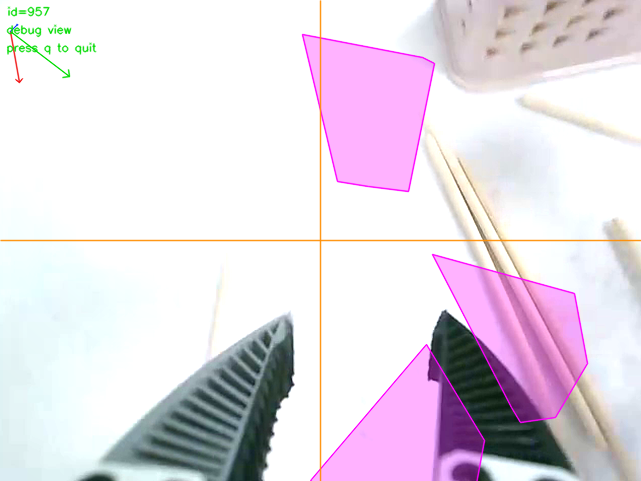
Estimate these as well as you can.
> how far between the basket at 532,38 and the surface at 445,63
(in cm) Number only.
4.3
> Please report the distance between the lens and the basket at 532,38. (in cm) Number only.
19.7
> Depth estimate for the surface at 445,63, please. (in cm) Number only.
22.9
